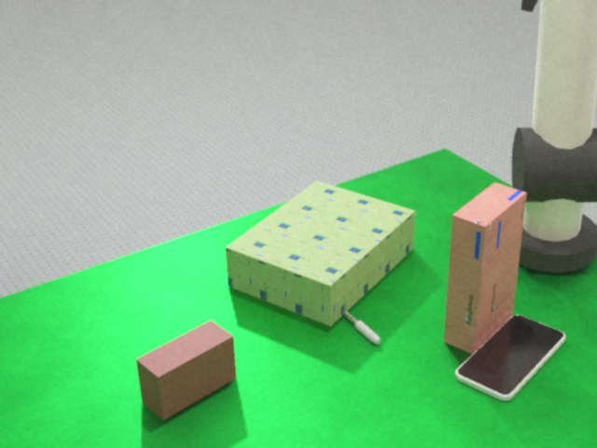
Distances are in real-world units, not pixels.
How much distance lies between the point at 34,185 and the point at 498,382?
7.586ft

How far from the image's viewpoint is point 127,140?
3.387 meters

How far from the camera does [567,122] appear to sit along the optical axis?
4.004ft

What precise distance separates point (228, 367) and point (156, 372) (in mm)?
98

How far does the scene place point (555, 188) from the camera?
124.2 centimetres

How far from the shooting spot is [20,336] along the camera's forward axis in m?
1.199

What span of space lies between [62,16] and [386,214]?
3566 mm

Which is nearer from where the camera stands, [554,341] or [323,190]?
[554,341]

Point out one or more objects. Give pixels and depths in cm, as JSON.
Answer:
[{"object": "phone", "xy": [510, 357], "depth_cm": 113.2}]

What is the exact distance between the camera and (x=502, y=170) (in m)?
3.140

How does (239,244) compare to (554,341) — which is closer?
(554,341)

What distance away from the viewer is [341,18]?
442.4cm

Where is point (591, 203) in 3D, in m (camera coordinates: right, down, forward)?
(0.886, -0.061, 2.944)

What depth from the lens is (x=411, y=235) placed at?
1333 millimetres

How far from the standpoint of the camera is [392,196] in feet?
4.851

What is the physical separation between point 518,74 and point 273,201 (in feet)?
4.423

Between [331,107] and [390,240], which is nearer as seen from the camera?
[390,240]

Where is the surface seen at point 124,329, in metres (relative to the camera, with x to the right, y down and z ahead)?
(-0.216, 0.130, 1.208)
